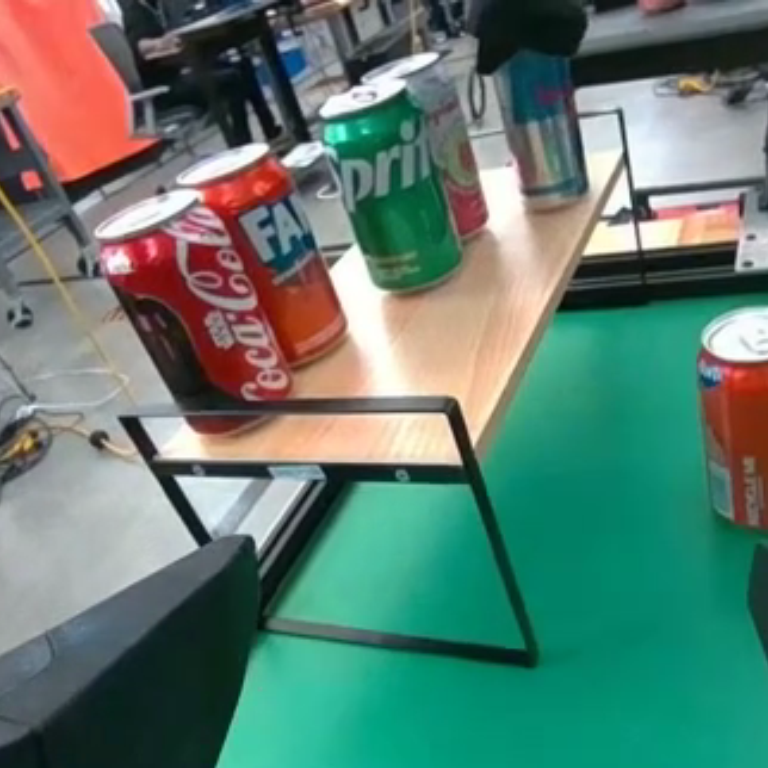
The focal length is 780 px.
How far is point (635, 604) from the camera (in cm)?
44.7
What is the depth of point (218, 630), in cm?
9.2
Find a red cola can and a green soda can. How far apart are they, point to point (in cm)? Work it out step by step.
Red cola can: at (172, 258), depth ≈ 36.7 cm
Green soda can: at (373, 120), depth ≈ 44.4 cm
Gap across the image ≈ 13.2 cm
Depth gap = 44.4 - 36.7 = 7.7 cm
Distance = √(gap across the image² + depth gap²) = √(13.2² + 7.7²) = 15.3 cm
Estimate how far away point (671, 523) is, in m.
0.49
